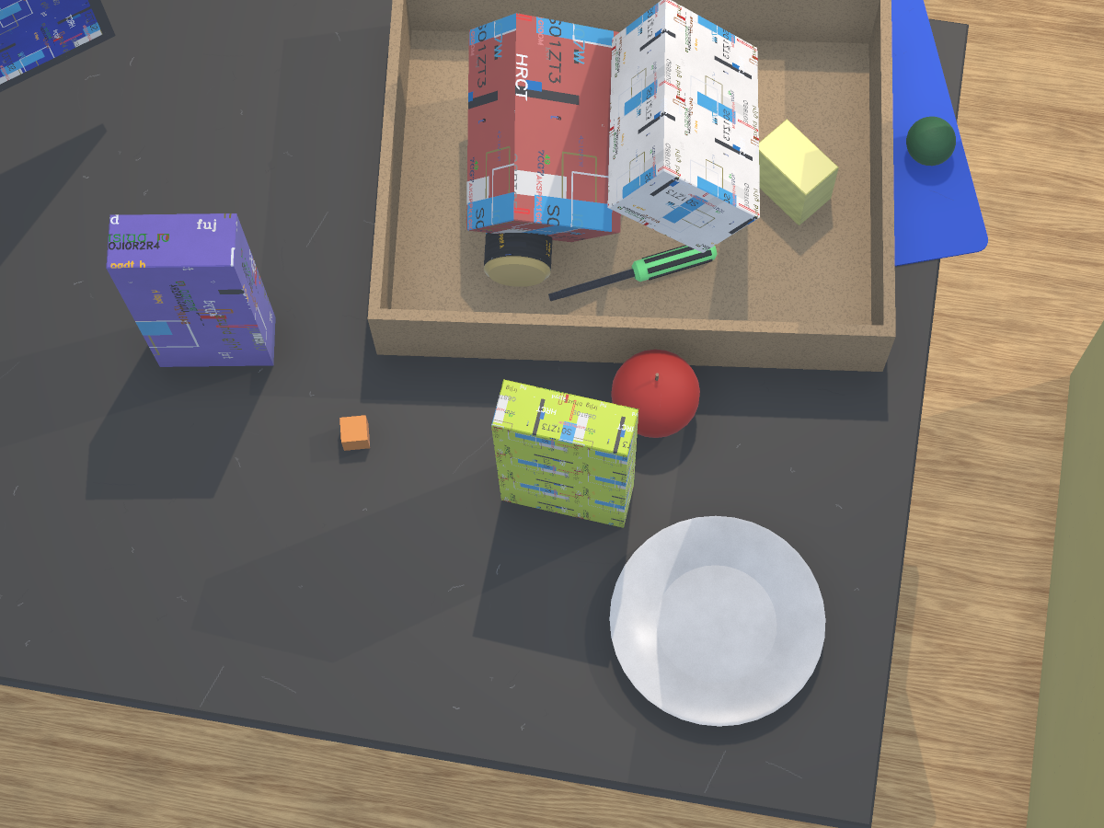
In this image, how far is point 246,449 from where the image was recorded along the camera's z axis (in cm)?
163.8

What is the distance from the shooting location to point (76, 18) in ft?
5.291

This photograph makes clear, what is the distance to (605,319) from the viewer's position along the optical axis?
1.586m

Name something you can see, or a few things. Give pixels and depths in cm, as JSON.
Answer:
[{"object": "screwdriver", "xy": [647, 269], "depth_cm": 165.9}, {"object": "ball", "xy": [931, 141], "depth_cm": 167.4}]

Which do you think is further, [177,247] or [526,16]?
[526,16]

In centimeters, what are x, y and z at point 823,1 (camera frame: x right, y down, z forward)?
(21.9, -33.2, 168.3)

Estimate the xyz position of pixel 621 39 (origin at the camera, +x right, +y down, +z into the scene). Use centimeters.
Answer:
(5.4, -29.0, 162.0)

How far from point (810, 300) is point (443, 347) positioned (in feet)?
0.965

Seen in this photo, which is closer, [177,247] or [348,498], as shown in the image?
[177,247]

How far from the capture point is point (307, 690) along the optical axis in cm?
157.3

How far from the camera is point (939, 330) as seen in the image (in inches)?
97.31

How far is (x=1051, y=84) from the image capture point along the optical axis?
2578 millimetres

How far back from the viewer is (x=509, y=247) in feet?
5.346

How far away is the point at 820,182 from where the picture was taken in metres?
1.638

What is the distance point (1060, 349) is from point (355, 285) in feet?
3.562

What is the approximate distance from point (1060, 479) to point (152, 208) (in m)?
1.173

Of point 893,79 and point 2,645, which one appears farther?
point 893,79

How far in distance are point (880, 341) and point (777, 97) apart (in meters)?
0.257
